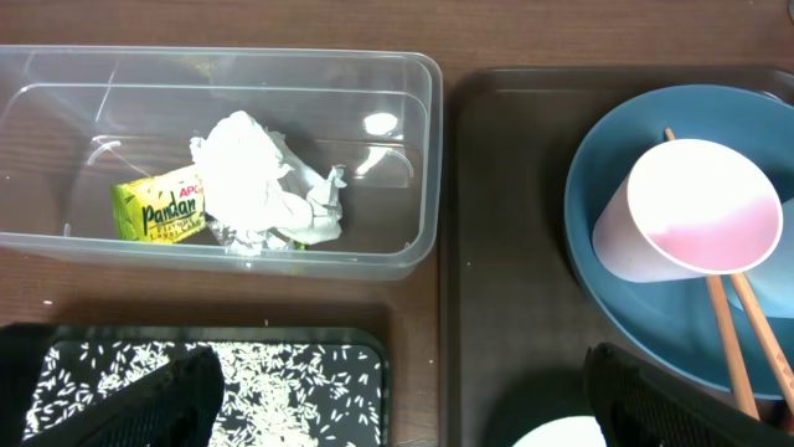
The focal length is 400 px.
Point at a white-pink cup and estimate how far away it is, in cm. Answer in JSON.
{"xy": [690, 221], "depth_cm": 25.3}
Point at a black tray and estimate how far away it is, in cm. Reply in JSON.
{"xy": [522, 323], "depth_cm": 28.0}
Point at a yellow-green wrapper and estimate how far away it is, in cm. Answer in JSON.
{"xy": [158, 203], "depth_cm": 30.9}
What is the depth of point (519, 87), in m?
0.339
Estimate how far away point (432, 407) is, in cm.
26.9
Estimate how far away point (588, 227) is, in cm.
28.6
